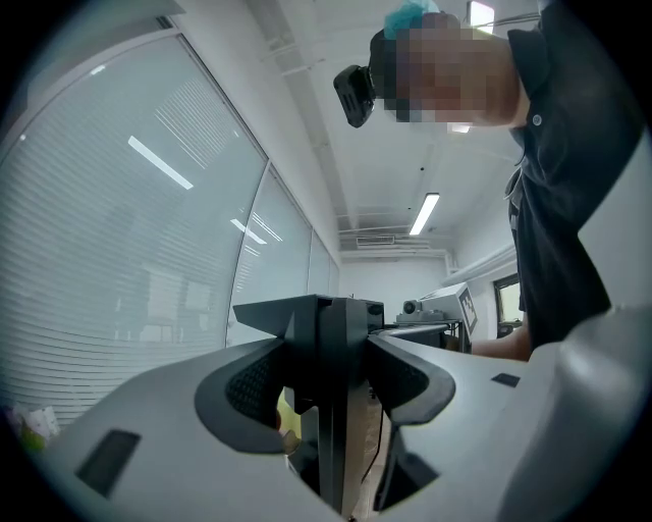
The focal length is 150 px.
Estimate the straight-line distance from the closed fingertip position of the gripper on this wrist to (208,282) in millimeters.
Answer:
756

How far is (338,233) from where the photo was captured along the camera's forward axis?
317.4 centimetres

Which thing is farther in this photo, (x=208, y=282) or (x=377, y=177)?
(x=377, y=177)

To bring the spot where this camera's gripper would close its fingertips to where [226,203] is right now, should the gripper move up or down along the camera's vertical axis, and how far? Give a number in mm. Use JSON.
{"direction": "up", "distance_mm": 380}

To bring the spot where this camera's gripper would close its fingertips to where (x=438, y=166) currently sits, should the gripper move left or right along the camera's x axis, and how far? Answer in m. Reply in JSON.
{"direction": "right", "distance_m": 1.609}

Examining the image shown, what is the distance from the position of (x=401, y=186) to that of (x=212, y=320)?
9.157ft

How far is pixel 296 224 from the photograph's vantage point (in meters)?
1.509

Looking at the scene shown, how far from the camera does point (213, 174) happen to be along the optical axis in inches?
24.53

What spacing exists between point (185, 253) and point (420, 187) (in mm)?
2888

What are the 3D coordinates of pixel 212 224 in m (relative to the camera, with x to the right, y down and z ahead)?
(-0.558, -0.190, 0.644)

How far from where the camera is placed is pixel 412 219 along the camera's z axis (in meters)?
2.744

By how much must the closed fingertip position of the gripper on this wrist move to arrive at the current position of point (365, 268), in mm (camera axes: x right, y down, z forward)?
(818, 58, 3064)

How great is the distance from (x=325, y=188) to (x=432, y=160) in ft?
5.490

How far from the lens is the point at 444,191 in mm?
2022

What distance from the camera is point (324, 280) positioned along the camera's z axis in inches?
90.45

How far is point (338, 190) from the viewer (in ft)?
7.973

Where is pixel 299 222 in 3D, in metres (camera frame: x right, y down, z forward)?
(-0.280, -0.422, 1.550)

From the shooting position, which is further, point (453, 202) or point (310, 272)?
point (453, 202)

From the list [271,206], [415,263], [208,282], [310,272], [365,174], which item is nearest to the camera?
[208,282]

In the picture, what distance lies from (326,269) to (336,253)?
0.676 meters

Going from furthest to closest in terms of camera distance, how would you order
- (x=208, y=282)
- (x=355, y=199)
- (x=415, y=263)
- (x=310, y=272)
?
1. (x=415, y=263)
2. (x=355, y=199)
3. (x=310, y=272)
4. (x=208, y=282)

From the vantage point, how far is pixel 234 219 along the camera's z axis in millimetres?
780

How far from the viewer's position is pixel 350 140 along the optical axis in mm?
1666

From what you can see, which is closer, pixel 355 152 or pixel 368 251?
pixel 355 152

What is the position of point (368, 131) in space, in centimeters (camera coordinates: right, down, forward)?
(52.3, -164.2, 152.0)

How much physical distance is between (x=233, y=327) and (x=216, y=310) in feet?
0.477

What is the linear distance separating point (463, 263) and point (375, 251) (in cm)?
192.5
